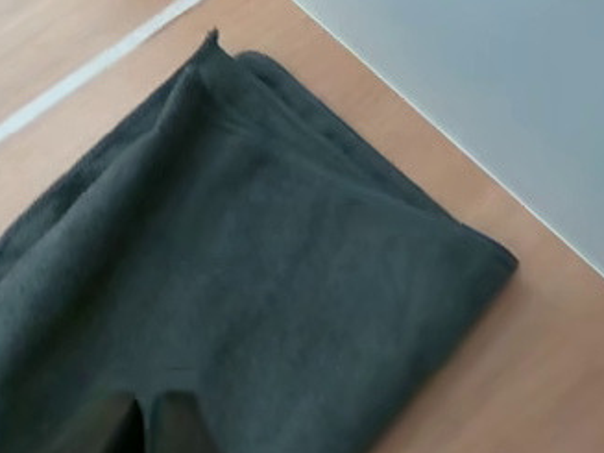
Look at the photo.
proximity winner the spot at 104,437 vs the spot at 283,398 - The spot at 104,437.
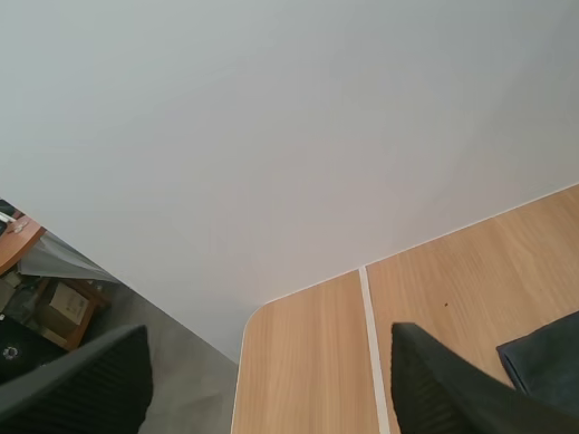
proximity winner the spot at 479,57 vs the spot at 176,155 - The spot at 479,57.
